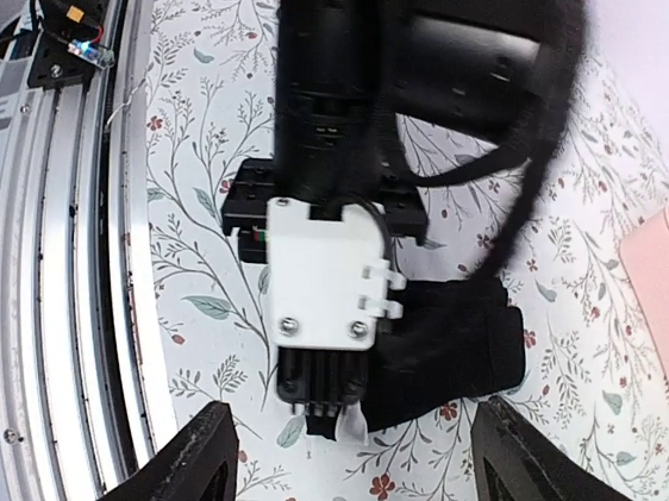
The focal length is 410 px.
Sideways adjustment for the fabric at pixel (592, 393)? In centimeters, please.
21.8 right
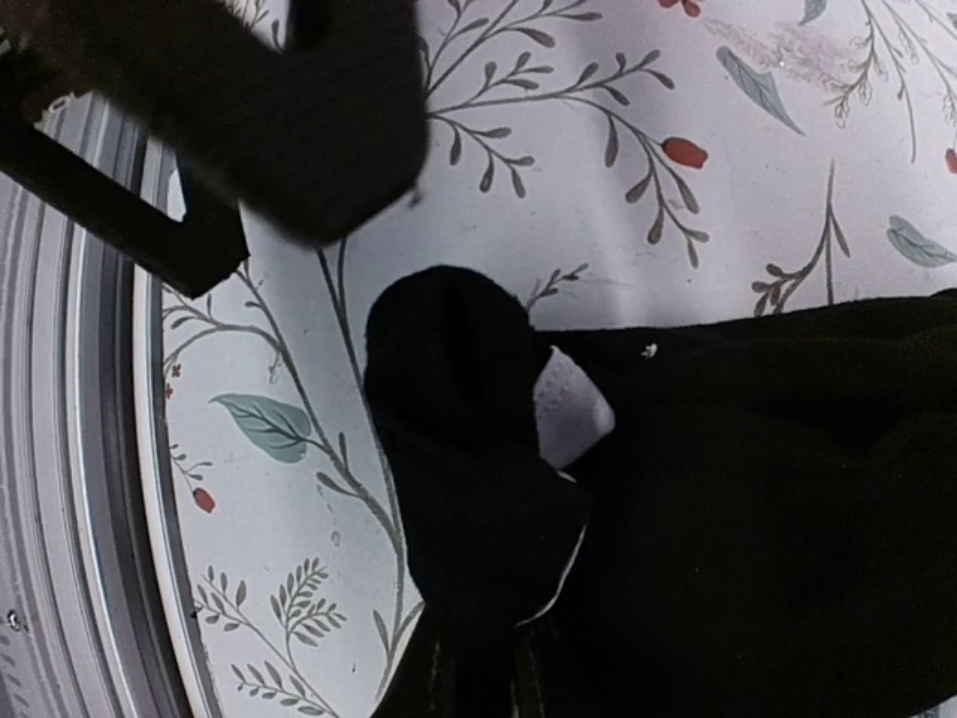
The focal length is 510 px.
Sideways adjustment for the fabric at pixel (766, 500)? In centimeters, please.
4.9 right
